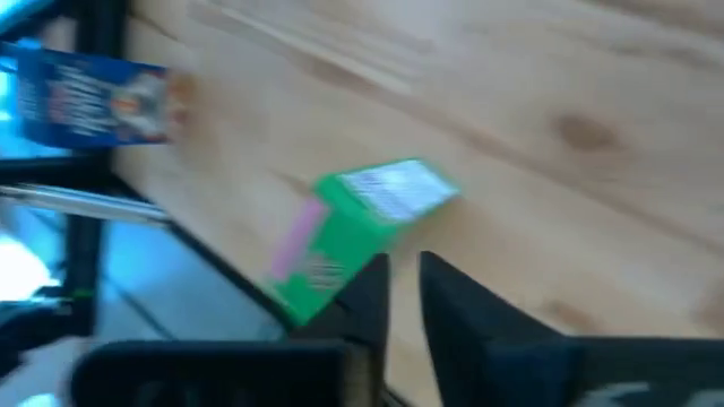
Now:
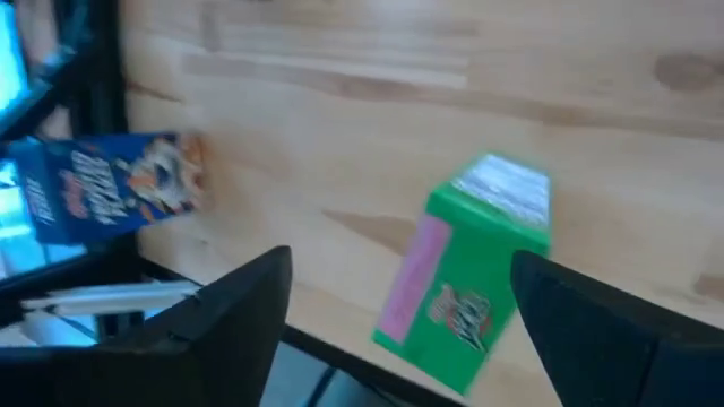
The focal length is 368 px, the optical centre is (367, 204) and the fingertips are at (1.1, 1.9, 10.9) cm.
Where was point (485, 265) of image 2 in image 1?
[339, 238]
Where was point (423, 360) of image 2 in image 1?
[292, 299]
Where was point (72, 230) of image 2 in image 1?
[52, 132]
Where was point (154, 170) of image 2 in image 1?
[137, 98]
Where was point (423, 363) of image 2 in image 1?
[291, 301]
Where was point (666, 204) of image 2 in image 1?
[538, 234]
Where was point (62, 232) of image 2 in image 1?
[43, 131]
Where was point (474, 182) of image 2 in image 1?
[363, 177]
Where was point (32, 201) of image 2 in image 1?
[22, 97]
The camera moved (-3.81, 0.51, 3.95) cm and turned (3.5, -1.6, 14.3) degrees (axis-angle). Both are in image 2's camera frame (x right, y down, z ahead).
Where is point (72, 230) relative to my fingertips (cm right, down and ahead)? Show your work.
Same point in image 1: (52, 132)
Lens distortion: small
With the camera's turn undone = (52, 132) rotated by (-3.5, 1.6, -14.3) degrees = (65, 233)
Disparity in x = 65 − 72 = -7 px, too small to triangulate
Estimated depth ≈ 24.7 cm
Right of the camera ≈ -20.1 cm
Down from the camera ≈ 1.7 cm
Offset = (right, down, depth) − fingertips = (-20.1, 1.7, 24.7) − (1.1, 1.9, 10.9) = (-21.2, -0.2, 13.8) cm
Would closing now pinch that exact spot? no
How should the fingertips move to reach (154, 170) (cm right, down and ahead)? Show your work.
Same point in image 1: (137, 98)
Lens distortion: small, but the point shifts too little to triangulate reliably
Estimated depth ≈ 29.7 cm
Right of the camera ≈ -17.4 cm
Down from the camera ≈ -2.8 cm
Offset = (right, down, depth) − fingertips = (-17.4, -2.8, 29.7) − (1.1, 1.9, 10.9) = (-18.5, -4.7, 18.8) cm
Would closing now pinch that exact spot? no
